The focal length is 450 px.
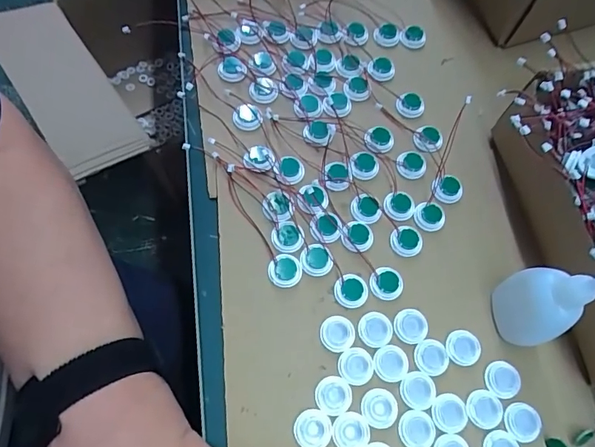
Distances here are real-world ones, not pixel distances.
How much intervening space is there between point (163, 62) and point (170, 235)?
0.484 meters

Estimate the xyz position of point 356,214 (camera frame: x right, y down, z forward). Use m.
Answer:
(0.043, -0.006, 0.327)

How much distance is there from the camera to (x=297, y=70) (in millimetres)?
369

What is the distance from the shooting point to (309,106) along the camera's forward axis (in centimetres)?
35.7

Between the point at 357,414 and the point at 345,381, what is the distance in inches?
0.80

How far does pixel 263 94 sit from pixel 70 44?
2.580 feet

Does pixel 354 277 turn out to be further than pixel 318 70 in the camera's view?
No

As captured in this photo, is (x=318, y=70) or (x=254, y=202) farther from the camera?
(x=318, y=70)

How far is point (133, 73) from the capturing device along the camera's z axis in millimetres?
1219

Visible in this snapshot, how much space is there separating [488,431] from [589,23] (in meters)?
0.377

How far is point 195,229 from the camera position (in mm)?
322

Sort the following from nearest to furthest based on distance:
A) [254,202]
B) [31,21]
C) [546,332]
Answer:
1. [546,332]
2. [254,202]
3. [31,21]

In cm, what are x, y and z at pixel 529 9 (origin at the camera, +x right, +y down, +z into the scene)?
(18.8, -17.4, 36.6)

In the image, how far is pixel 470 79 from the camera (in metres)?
0.394

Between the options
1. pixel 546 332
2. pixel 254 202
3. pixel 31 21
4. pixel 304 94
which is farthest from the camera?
pixel 31 21

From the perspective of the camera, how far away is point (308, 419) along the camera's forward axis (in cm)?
27.6

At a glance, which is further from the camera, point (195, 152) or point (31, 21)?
point (31, 21)

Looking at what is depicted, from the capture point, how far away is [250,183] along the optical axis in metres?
0.326

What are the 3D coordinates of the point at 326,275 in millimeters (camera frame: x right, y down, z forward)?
(20, 36, 310)

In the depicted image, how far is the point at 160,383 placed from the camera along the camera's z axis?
0.267 meters

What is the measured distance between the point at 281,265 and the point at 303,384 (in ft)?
0.256

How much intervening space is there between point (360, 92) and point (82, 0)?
0.834m

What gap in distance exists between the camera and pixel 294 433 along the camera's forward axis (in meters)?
0.274
